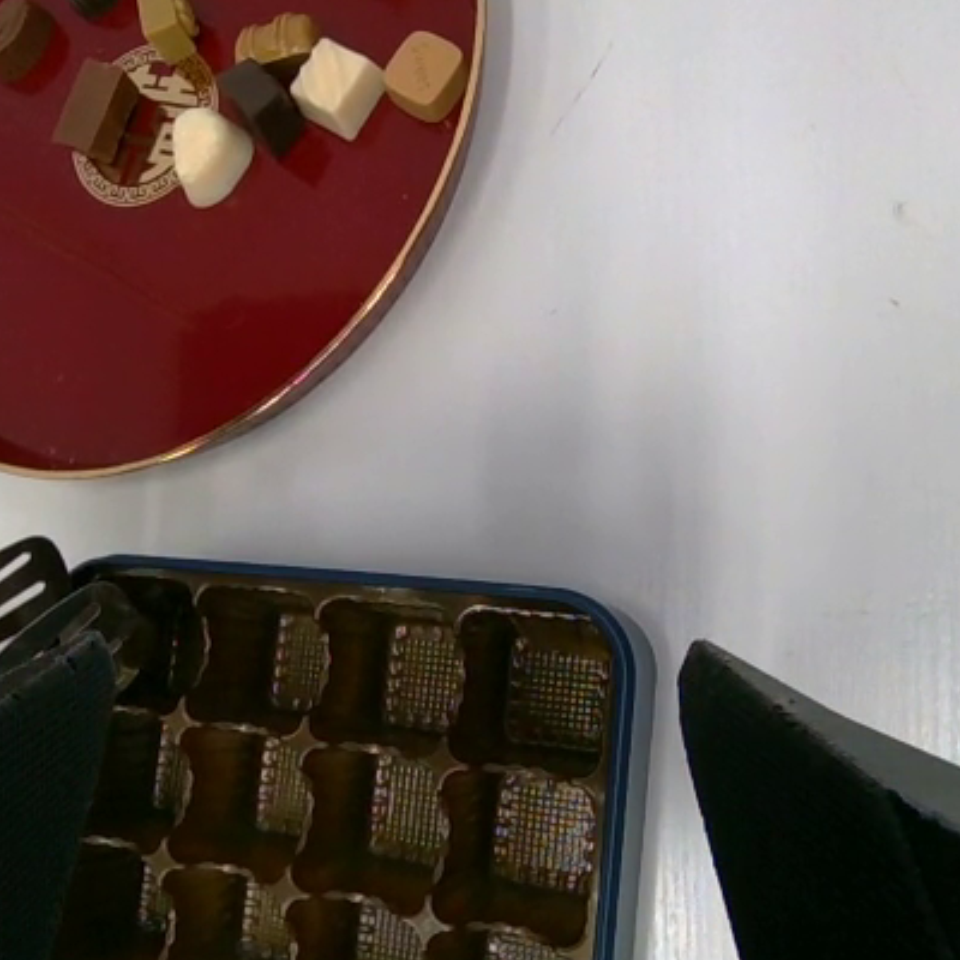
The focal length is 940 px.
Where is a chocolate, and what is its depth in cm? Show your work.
Pixel: (253, 92)
Edge pixels: (228, 70), (296, 137)
Size in pixels = √((296 - 228)² + (137 - 70)²) = 95 px
Actual size ≈ 3.3 cm
Depth = focal length · actual size / size in pixels = 940 · 3.3 / 95 = 32.7 cm
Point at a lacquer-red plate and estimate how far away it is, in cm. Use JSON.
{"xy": [73, 322], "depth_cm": 38.2}
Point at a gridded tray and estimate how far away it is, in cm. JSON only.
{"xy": [334, 903], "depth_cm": 28.8}
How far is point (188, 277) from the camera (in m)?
0.363
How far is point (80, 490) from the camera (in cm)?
37.2
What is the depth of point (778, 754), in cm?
11.1
